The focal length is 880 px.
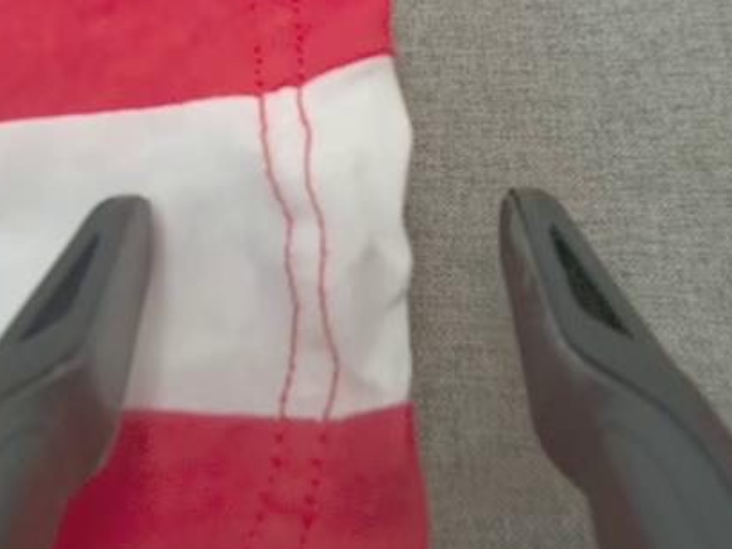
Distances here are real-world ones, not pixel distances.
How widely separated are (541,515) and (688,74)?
86mm

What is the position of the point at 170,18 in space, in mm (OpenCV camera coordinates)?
(-26, -34, 115)

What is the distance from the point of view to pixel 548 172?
0.154 metres

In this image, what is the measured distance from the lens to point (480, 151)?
158 mm

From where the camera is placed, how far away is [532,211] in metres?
0.106

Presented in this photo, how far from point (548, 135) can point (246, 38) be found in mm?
66

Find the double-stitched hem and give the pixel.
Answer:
(303, 74)

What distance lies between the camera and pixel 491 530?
0.428ft

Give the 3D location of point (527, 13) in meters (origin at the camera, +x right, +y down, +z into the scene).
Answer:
(0.032, -0.052, 0.172)

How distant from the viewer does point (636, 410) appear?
0.266 ft

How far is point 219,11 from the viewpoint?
0.115 m

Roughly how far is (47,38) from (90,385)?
0.053 metres

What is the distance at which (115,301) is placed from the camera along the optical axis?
0.096 m

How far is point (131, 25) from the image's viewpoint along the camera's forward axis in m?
0.115
